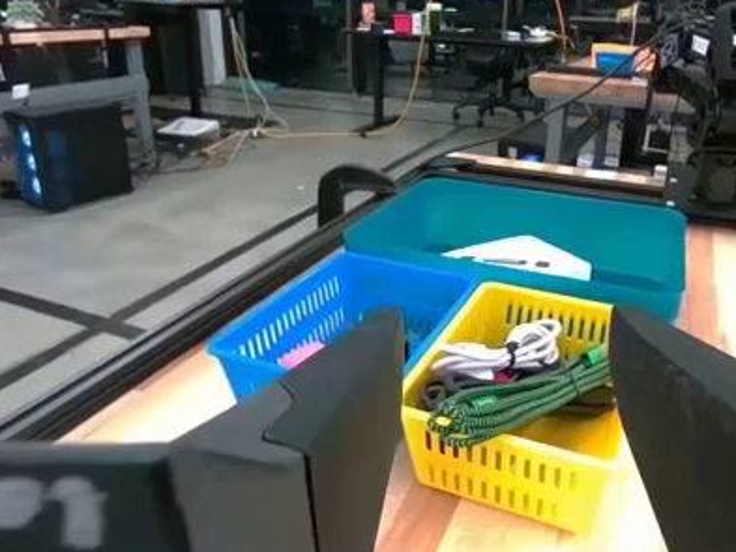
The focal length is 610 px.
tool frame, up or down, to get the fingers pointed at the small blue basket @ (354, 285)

down

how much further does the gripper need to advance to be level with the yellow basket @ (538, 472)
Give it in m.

0.126

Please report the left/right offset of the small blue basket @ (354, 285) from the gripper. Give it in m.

left 0.088

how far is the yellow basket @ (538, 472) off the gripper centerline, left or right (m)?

right 0.026

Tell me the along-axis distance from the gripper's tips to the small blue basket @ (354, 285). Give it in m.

0.318

